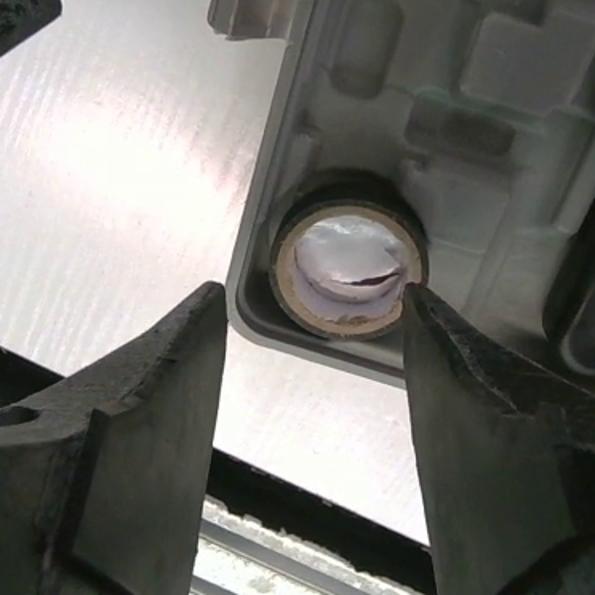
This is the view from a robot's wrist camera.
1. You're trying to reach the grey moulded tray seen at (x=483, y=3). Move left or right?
Right
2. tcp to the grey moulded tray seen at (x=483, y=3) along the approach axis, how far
54 mm
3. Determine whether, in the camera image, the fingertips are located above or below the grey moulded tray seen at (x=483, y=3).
Below
